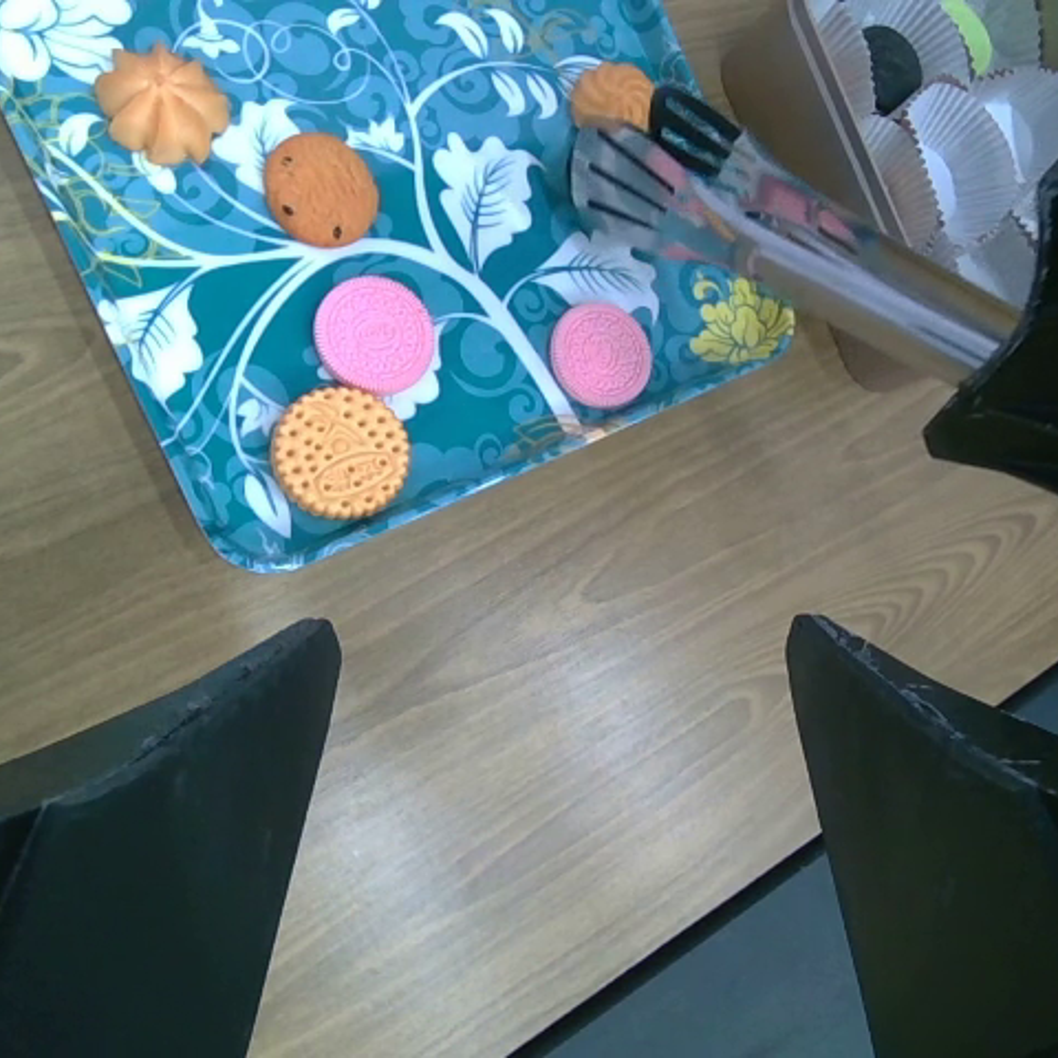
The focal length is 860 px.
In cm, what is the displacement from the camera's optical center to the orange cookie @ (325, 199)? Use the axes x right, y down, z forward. (-9.0, -12.4, 31.6)
